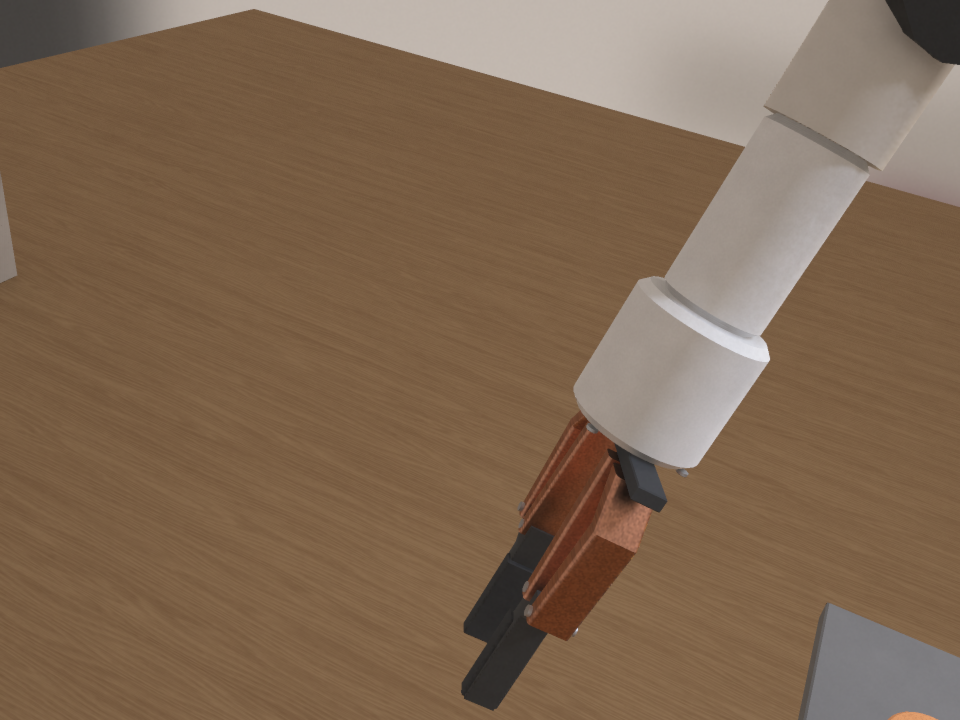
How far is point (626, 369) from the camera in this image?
1.083ft

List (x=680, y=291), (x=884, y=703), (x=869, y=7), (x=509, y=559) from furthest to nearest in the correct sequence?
1. (x=884, y=703)
2. (x=509, y=559)
3. (x=680, y=291)
4. (x=869, y=7)

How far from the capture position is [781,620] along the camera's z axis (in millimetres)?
2142

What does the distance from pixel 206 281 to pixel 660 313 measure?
2917 millimetres

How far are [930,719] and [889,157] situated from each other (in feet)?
1.769

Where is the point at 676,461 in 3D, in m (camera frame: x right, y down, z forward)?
(0.073, 0.038, 0.336)

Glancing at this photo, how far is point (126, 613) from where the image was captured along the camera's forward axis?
1.905 meters

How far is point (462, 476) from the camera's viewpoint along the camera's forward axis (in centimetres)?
241.2

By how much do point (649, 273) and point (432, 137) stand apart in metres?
1.493

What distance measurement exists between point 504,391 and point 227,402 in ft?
2.669

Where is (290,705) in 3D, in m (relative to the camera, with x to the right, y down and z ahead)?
(-0.372, 0.678, 1.779)

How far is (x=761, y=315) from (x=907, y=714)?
0.504m

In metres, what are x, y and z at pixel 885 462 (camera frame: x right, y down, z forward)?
(1.221, 0.309, 2.729)

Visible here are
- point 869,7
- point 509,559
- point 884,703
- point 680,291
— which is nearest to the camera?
point 869,7

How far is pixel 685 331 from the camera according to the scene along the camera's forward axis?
318 mm

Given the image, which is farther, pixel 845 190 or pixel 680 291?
pixel 680 291

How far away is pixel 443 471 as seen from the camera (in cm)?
241.8

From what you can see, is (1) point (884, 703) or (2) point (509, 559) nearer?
(2) point (509, 559)

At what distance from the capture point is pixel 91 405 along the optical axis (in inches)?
96.22

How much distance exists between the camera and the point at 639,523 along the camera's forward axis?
0.326 m

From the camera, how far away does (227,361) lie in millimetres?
2695

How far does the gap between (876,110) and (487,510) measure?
2.080m

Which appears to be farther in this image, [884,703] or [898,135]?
[884,703]
